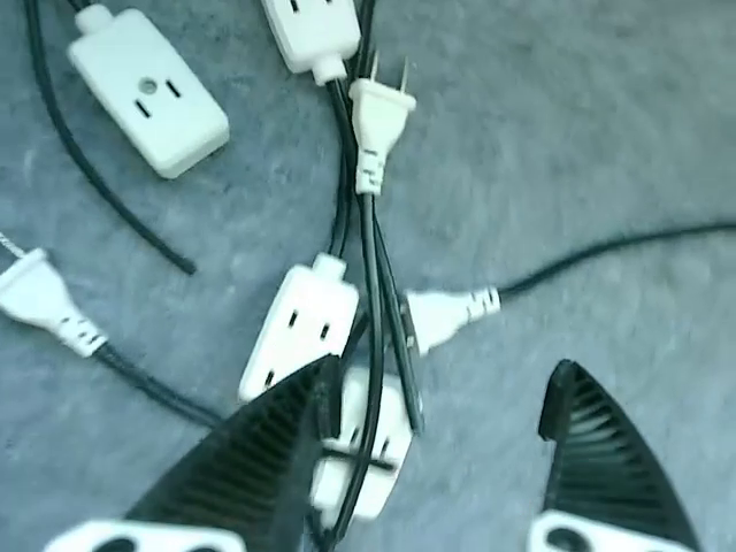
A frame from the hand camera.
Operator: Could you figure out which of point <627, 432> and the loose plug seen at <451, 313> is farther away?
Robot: the loose plug seen at <451, 313>
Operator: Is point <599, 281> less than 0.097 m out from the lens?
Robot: no
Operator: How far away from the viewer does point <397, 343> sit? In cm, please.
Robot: 19.9 cm
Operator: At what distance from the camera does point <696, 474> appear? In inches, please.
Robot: 9.3 in
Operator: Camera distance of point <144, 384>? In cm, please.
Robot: 19.5 cm
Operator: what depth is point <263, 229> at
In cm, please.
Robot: 20.1 cm
